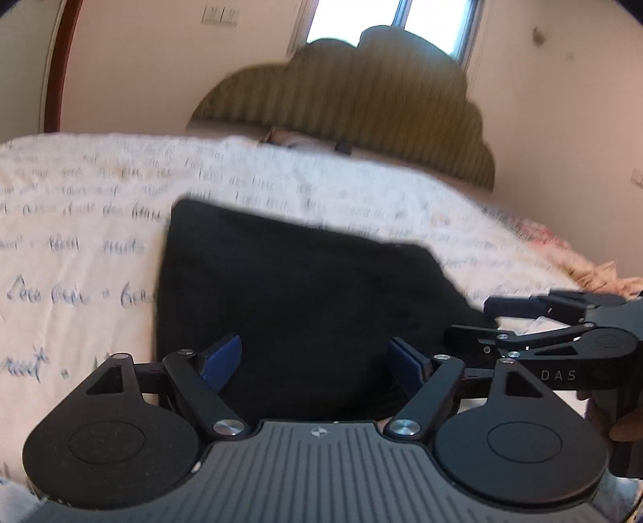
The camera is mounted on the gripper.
> How much distance separates the camera from point (283, 69)? No need to be exact.
1233 mm.
> How far is point (469, 175) from the bedspread at (80, 241)? No need to be exact.
2290 mm.
> Need depth of the black folded pants at (289, 297) from the camera. No need to be exact.
214 mm.
> Say the depth of point (225, 83). No need to be exact.
1186 mm.
> How far from the camera would you say the bedspread at (80, 241) is? No need to be exact.
219 mm.
> Which of these is closer to the viewer: point (218, 136) or point (266, 369)?
Point (266, 369).
